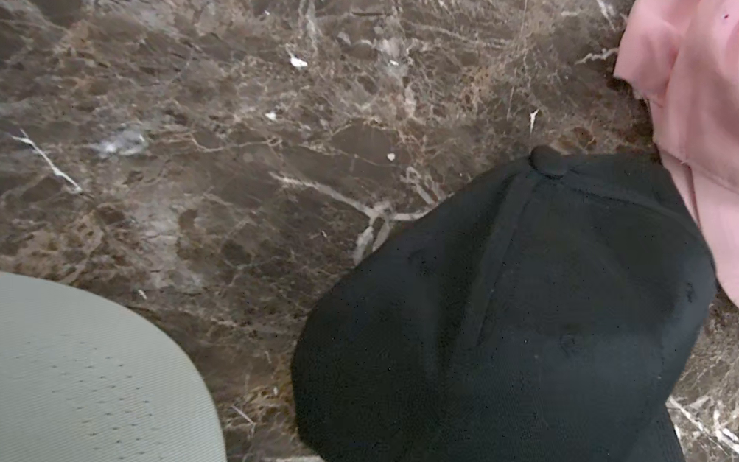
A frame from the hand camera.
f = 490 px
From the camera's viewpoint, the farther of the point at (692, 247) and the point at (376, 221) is the point at (376, 221).
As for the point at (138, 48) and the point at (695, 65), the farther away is the point at (695, 65).
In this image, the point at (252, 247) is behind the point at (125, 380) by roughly 3.7cm.
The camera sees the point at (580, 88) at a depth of 32.1cm.
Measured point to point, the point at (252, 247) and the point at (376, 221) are 5.5cm apart.
